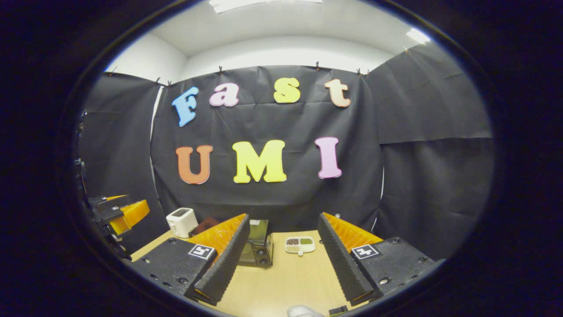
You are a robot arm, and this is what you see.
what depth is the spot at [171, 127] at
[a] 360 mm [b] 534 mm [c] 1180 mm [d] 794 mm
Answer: d
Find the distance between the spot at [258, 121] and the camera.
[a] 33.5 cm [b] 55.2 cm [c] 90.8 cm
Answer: c
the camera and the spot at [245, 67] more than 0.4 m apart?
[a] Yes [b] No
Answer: a
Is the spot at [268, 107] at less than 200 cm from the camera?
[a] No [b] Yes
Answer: b
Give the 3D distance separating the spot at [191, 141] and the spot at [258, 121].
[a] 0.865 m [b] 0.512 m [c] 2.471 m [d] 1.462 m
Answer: b
